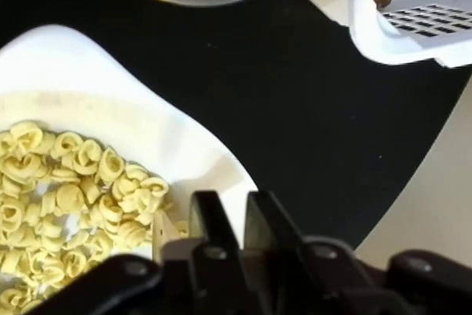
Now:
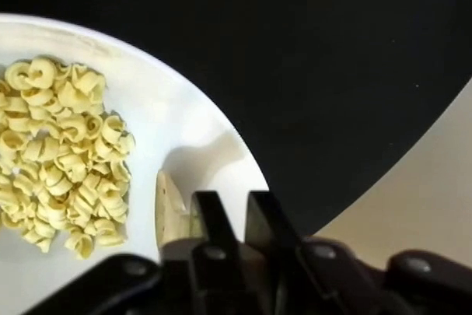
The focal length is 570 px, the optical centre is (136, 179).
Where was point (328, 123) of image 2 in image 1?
[302, 198]
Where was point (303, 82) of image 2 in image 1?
[273, 161]
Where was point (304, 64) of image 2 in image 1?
[272, 145]
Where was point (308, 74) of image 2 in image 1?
[276, 153]
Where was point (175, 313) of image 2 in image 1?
on the gripper
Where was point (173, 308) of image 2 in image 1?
on the gripper
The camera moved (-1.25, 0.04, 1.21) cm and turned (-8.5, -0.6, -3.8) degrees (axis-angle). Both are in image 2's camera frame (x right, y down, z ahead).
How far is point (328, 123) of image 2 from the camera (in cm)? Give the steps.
In image 1: (302, 198)
Lens distortion: small
Corrected for the turn = (302, 198) rotated by (8.5, 0.6, 3.8) degrees = (310, 124)
Shift in x = 310 - 328 = -18 px
Pixels from centre = 310 - 136 = 174 px
Depth = (focal length * move right - pixels from centre * move ahead) / shift = (570 * (-1.25) - 174 * 1.21) / (-18) = (-712.5 - 210.54) / (-18) = -923.04 / (-18) = 51.3 cm
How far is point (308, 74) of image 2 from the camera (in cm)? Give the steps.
In image 1: (276, 153)
Lens distortion: small
Corrected for the turn = (276, 153) rotated by (8.5, 0.6, 3.8) degrees = (289, 77)
Shift in x = 289 - 308 = -19 px
Pixels from centre = 289 - 136 = 153 px
Depth = (focal length * move right - pixels from centre * move ahead) / shift = (570 * (-1.25) - 153 * 1.21) / (-19) = (-712.5 - 185.13) / (-19) = -897.63 / (-19) = 47.2 cm
